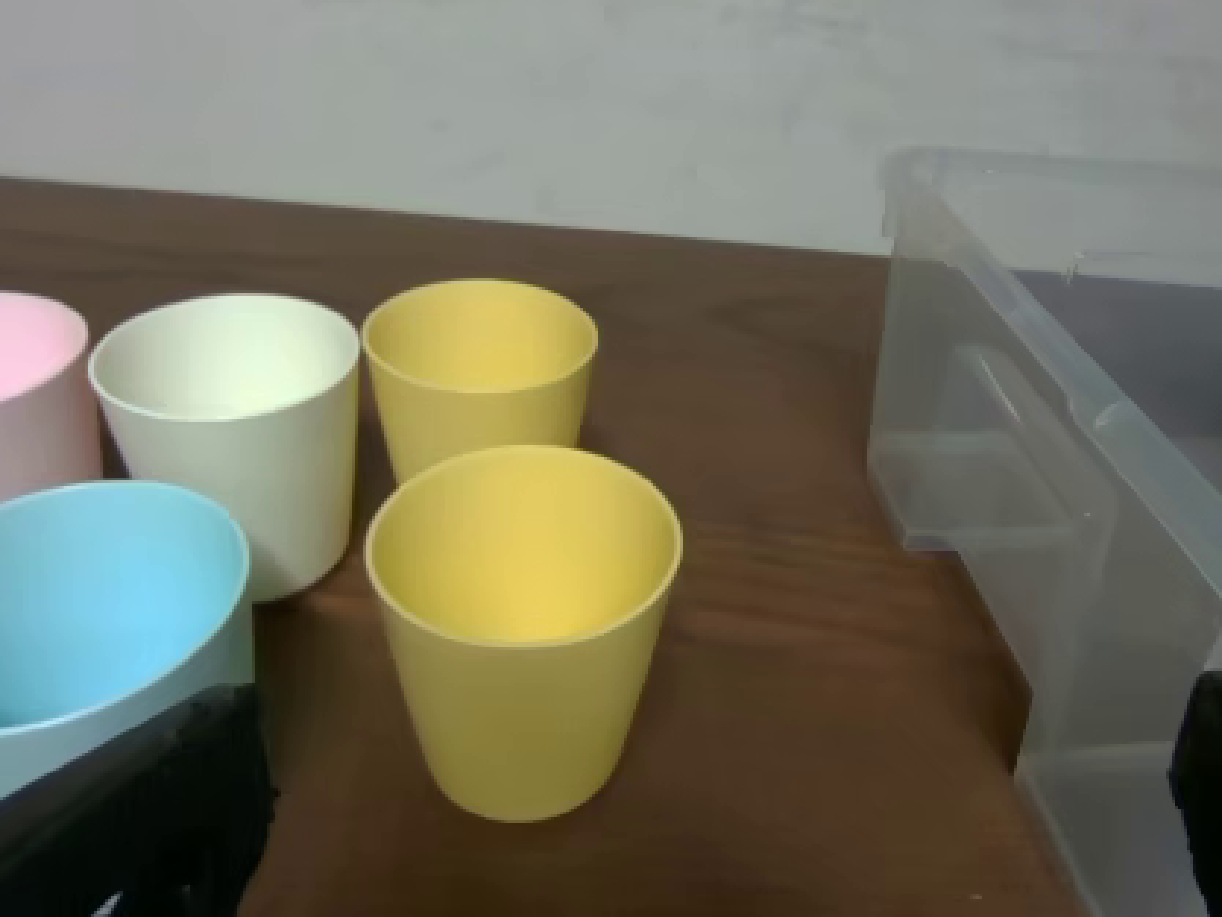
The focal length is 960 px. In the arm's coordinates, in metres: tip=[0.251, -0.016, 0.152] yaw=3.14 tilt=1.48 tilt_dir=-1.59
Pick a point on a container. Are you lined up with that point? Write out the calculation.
Container: pixel (1117, 297)
Going straight down, the gripper lands: below the picture
Offset right in the picture ≈ 0.192 m
Offset up in the picture ≈ 0.305 m
Picture right, in the arm's axes = (cos(yaw), sin(yaw)) = (cos(3.14), sin(3.14)) = (-1.000, 0.002)
Picture up, in the arm's axes = (-sin(yaw), cos(yaw)) = (-0.002, -1.000)
Move = offset right × picture right + offset up × picture up = 0.192 × (-1.000, 0.002) + 0.305 × (-0.002, -1.000) = (-0.193, -0.305) m
New position = tip + move = (0.251, -0.016) + (-0.193, -0.305) = (0.058, -0.321) m
Length of the move = √((-0.193)² + (-0.305)²) = 0.361 m
Lined up (within 0.02 m)? 0.361 ≥ 0.02, so no
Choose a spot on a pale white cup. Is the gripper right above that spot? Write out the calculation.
Pale white cup: pixel (224, 373)
Going straight down, the gripper lands: below the picture
Offset right in the picture ≈ -0.150 m
Offset up in the picture ≈ 0.217 m
Picture right, in the arm's axes = (cos(yaw), sin(yaw)) = (cos(3.14), sin(3.14)) = (-1.000, 0.002)
Picture up, in the arm's axes = (-sin(yaw), cos(yaw)) = (-0.002, -1.000)
Move = offset right × picture right + offset up × picture up = -0.150 × (-1.000, 0.002) + 0.217 × (-0.002, -1.000) = (0.150, -0.217) m
New position = tip + move = (0.251, -0.016) + (0.150, -0.217) = (0.401, -0.233) m
Length of the move = √(0.150² + (-0.217)²) = 0.264 m
Lined up (within 0.02 m)? 0.264 ≥ 0.02, so no
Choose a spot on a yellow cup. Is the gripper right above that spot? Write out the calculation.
Yellow cup: pixel (526, 540)
Going straight down, the gripper lands: below the picture
Offset right in the picture ≈ -0.036 m
Offset up in the picture ≈ 0.146 m
Picture right, in the arm's axes = (cos(yaw), sin(yaw)) = (cos(3.14), sin(3.14)) = (-1.000, 0.002)
Picture up, in the arm's axes = (-sin(yaw), cos(yaw)) = (-0.002, -1.000)
Move = offset right × picture right + offset up × picture up = -0.036 × (-1.000, 0.002) + 0.146 × (-0.002, -1.000) = (0.036, -0.146) m
New position = tip + move = (0.251, -0.016) + (0.036, -0.146) = (0.287, -0.162) m
Length of the move = √(0.036² + (-0.146)²) = 0.150 m
Lined up (within 0.02 m)? 0.150 ≥ 0.02, so no
